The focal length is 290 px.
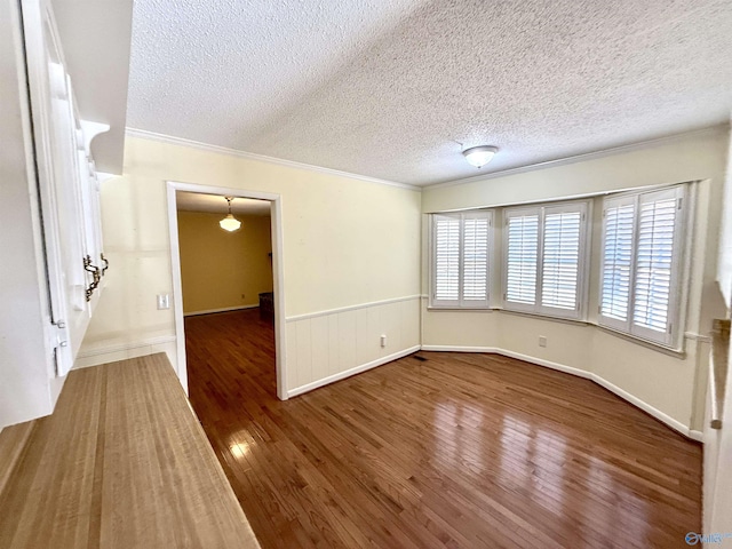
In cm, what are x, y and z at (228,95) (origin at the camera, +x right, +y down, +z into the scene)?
(-78, -101, 165)

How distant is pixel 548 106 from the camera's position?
1.86 m

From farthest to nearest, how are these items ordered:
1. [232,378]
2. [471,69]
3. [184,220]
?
1. [184,220]
2. [232,378]
3. [471,69]

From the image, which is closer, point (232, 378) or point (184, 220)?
point (232, 378)

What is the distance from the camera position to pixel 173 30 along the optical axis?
116cm

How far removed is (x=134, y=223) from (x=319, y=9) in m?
1.89

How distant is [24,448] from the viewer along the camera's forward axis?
3.46ft

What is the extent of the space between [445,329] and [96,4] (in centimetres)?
424

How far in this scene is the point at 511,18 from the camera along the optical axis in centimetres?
115

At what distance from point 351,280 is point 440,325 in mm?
1639

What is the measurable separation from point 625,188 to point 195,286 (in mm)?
7663

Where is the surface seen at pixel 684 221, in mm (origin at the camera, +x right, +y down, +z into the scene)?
(2570, -429, 2352)

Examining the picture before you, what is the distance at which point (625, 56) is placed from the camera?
53.9 inches

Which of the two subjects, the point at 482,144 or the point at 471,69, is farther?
the point at 482,144

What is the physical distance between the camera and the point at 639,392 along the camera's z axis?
2.72 meters

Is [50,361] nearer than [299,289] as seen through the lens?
Yes

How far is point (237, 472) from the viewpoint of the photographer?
78.9 inches

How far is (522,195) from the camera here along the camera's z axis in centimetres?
336

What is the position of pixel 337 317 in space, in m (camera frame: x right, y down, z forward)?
(-0.32, 0.49, 3.34)

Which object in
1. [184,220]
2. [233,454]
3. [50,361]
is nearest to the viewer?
[50,361]

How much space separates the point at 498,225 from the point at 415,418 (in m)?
2.71

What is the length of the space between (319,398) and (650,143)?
149 inches

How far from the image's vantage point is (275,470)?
2.02m
